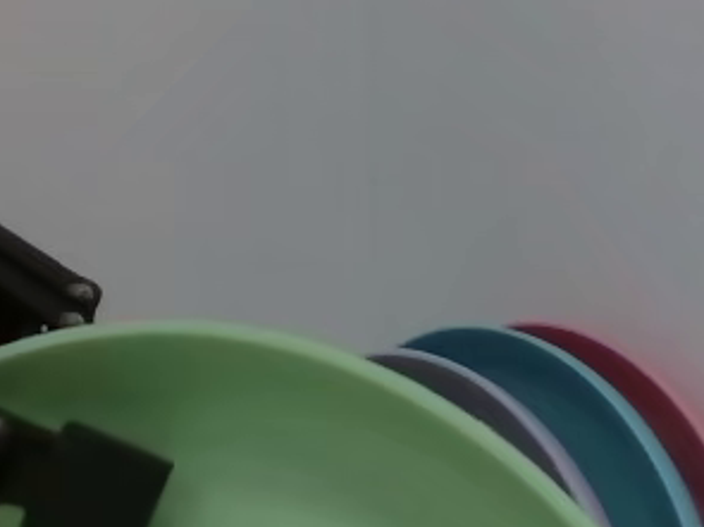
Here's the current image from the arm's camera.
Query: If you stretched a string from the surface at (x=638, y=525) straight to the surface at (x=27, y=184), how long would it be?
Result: About 37.9 centimeters.
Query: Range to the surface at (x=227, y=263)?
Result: About 60.4 centimeters.
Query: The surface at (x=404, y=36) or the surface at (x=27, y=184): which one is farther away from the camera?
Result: The surface at (x=27, y=184).
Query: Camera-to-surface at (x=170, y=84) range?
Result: About 61.5 centimeters.
